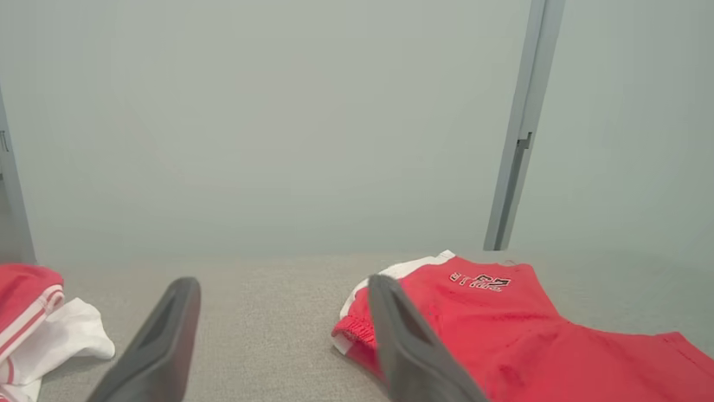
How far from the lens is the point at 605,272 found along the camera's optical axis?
58.0 centimetres

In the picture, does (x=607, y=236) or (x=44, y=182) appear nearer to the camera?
(x=44, y=182)

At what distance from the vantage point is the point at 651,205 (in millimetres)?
1077

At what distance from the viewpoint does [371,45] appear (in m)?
0.81

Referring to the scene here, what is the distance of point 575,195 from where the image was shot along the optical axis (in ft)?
3.33

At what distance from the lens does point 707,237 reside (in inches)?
45.55

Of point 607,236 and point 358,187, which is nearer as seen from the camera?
point 358,187

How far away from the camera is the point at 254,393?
0.29 m

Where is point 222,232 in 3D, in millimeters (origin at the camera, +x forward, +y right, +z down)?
(820, -265, 61)

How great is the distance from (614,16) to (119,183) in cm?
98.3

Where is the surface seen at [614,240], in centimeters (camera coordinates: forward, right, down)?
(105.6, 58.4, 9.4)

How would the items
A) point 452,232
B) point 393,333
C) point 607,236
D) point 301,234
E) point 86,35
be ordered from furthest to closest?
1. point 607,236
2. point 452,232
3. point 301,234
4. point 86,35
5. point 393,333

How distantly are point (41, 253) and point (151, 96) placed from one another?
0.37m

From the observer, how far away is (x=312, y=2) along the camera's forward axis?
2.503ft

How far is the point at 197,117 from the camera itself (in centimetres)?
75.4

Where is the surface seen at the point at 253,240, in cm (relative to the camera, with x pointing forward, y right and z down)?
(84.2, -20.9, 7.8)

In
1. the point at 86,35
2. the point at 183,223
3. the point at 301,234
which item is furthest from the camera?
the point at 301,234

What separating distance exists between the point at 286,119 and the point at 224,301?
465 mm

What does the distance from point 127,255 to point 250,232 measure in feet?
0.80

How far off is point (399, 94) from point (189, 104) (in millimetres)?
385

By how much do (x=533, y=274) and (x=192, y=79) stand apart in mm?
611

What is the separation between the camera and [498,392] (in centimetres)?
29.0

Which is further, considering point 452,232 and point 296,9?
point 452,232
